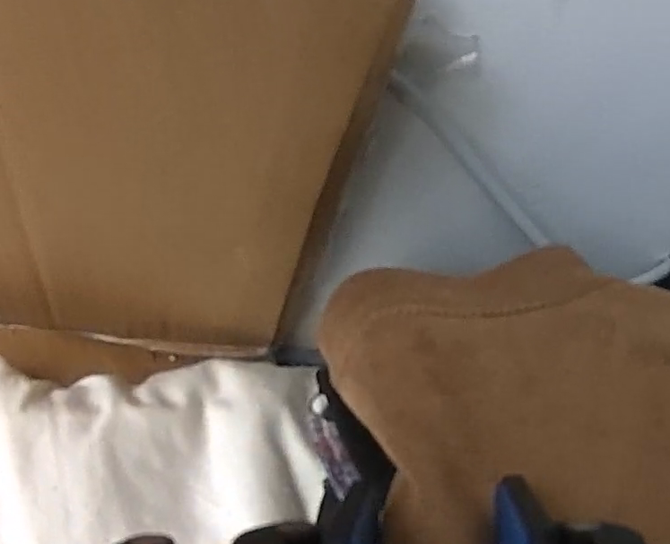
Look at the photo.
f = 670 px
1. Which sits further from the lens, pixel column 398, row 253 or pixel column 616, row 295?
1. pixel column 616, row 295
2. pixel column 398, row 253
2. pixel column 398, row 253
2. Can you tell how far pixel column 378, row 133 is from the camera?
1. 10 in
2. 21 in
1. 10 in
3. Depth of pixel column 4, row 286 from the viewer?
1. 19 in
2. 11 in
2. 11 in
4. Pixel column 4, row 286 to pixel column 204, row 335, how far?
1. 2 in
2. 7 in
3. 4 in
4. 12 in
3. 4 in
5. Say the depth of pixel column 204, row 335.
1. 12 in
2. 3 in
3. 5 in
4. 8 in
1. 12 in
